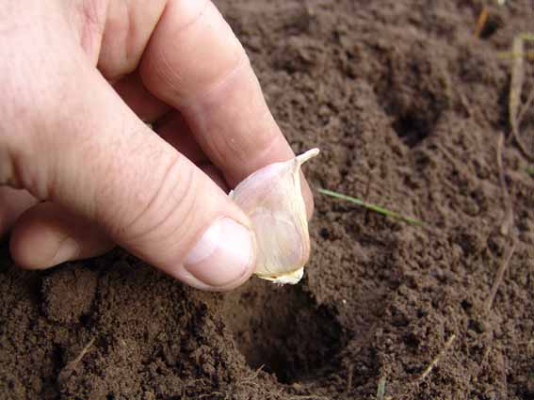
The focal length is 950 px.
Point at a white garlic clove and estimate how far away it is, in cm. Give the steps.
Location: (278, 218)
Endpoints: (273, 164), (283, 283)
Size in the image = √((283 - 273)² + (283 - 164)²) = 119 px
Actual size ≈ 3.0 cm
Depth = focal length · actual size / size in the image = 950 · 3.0 / 119 = 23.9 cm
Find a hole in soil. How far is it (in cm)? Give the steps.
Location: (283, 331)
Endpoints: (226, 296), (336, 365)
Size in the image = √((336 - 226)² + (365 - 296)²) = 130 px
Actual size ≈ 3.6 cm
Depth = focal length · actual size / size in the image = 950 · 3.6 / 130 = 26.3 cm
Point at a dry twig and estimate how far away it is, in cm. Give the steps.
Location: (504, 190)
Endpoints: (499, 136), (507, 235)
Size in the image = √((507 - 499)² + (235 - 136)²) = 99 px
Actual size ≈ 3.0 cm
Depth = focal length · actual size / size in the image = 950 · 3.0 / 99 = 28.8 cm
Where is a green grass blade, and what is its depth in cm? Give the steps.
Location: (371, 207)
Endpoints: (318, 189), (424, 224)
Size in the image = √((424 - 318)² + (224 - 189)²) = 112 px
Actual size ≈ 3.2 cm
Depth = focal length · actual size / size in the image = 950 · 3.2 / 112 = 27.1 cm
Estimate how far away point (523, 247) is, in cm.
27.5
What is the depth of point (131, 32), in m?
0.25
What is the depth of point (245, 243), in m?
0.23
